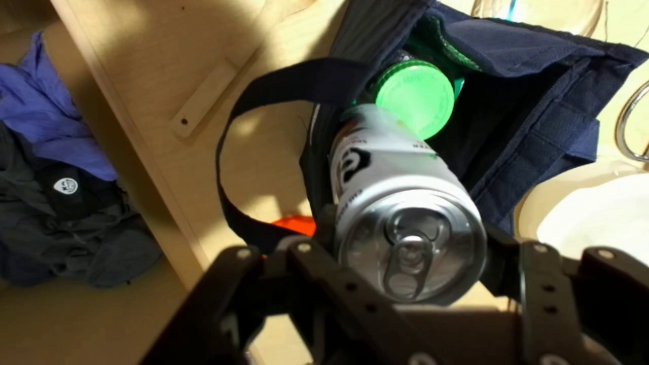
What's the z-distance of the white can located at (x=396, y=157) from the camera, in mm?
160 millimeters
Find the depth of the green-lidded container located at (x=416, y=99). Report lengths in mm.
270 millimeters
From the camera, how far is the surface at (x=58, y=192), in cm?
68.6 centimeters
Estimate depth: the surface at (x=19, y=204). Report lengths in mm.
739 millimeters
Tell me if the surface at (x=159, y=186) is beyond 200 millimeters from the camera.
yes
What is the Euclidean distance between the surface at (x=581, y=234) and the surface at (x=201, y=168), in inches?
20.3 inches
